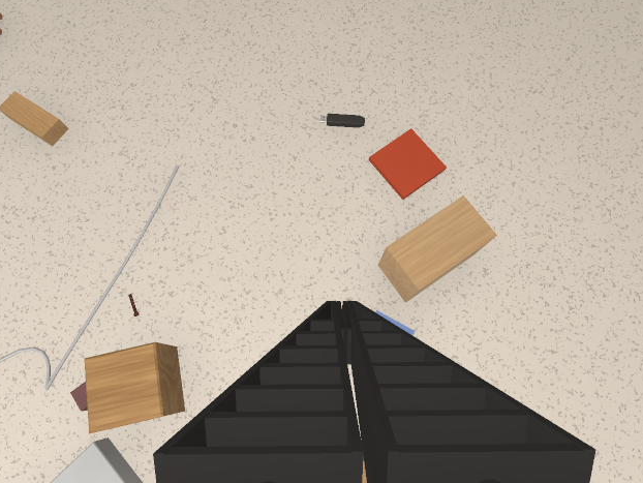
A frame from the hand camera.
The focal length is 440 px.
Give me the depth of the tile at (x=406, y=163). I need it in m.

approximately 0.439 m

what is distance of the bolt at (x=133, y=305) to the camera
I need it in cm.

approximately 40.2 cm

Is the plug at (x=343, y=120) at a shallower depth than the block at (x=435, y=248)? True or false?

false

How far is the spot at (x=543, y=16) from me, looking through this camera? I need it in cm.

approximately 50.1 cm

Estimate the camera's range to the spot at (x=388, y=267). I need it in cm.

approximately 38.7 cm

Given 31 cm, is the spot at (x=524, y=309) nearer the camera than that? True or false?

false

